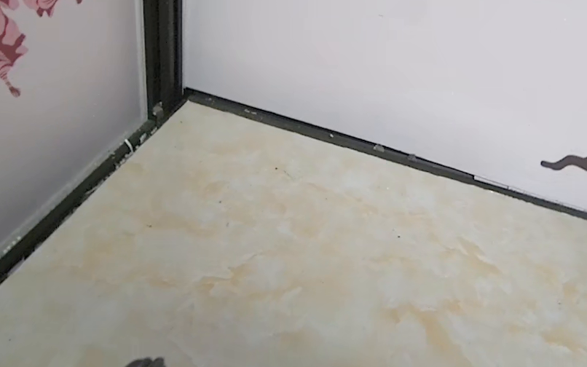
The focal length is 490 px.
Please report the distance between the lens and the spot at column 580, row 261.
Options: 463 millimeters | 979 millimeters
463 millimeters
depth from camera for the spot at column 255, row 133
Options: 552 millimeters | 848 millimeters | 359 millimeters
552 millimeters
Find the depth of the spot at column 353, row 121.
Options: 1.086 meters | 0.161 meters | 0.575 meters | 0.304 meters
0.575 meters
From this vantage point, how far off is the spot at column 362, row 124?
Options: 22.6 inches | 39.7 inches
22.6 inches
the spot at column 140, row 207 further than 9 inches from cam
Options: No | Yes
Yes
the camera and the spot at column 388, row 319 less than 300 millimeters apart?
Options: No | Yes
No
